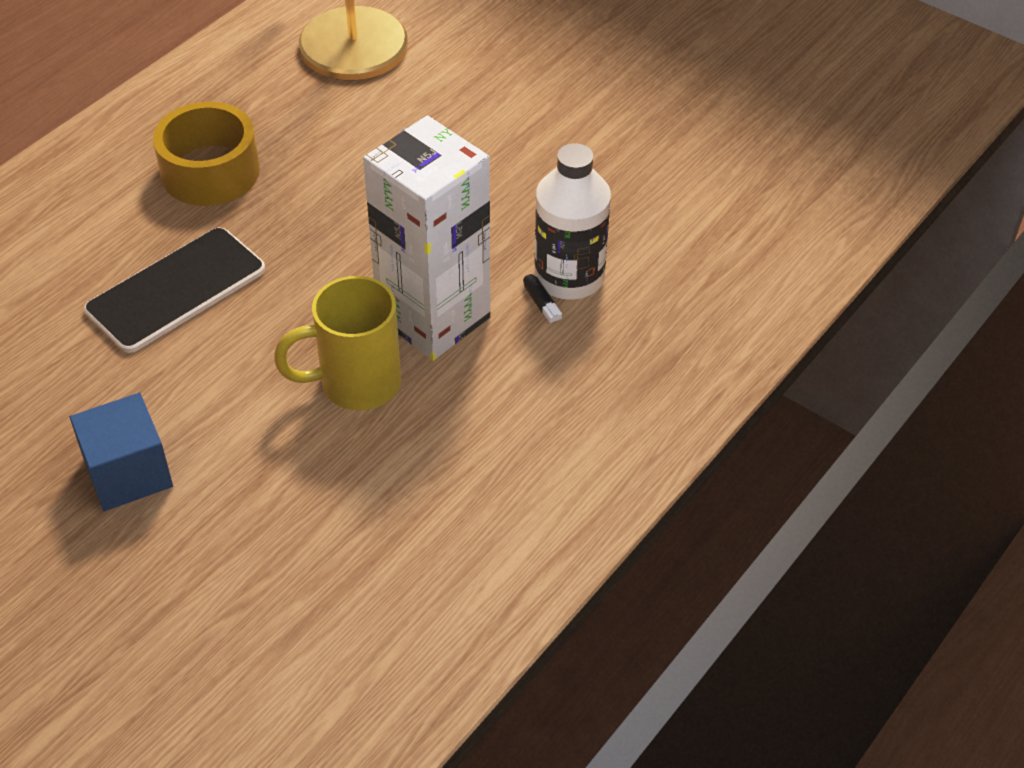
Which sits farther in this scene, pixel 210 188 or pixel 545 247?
pixel 210 188

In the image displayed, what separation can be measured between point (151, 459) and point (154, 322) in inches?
7.21

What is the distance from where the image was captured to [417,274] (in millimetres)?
1276

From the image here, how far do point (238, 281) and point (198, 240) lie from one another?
0.067m

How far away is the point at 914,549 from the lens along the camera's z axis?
1387mm

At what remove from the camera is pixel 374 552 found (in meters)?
1.216

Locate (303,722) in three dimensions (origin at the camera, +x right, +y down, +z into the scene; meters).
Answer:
(-0.150, 0.244, 1.121)

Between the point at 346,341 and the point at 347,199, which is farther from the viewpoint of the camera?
the point at 347,199

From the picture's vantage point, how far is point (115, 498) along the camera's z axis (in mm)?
1233

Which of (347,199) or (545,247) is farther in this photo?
(347,199)

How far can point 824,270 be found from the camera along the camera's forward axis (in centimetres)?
141.8

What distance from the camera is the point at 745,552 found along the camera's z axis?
2.069 metres

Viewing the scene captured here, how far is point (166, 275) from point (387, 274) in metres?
0.221

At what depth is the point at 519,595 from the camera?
1.192 metres

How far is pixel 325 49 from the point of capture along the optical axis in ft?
5.247

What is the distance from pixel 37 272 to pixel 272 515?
0.359 meters

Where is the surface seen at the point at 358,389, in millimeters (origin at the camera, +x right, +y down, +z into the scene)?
(-127, 5, 1288)
